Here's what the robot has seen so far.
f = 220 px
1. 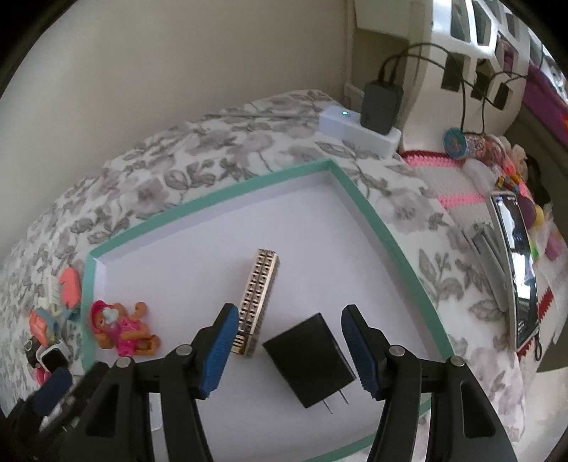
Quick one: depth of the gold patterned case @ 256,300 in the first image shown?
Its depth is about 5.8in.
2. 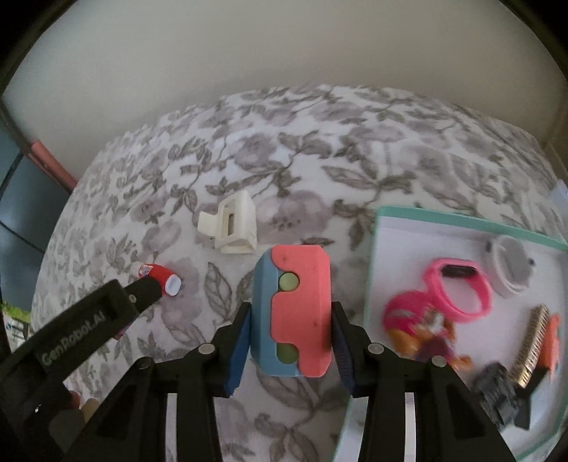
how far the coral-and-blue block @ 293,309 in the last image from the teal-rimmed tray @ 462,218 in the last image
Around 6.1in, point to point.
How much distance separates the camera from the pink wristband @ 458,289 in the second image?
5.4in, roughly.
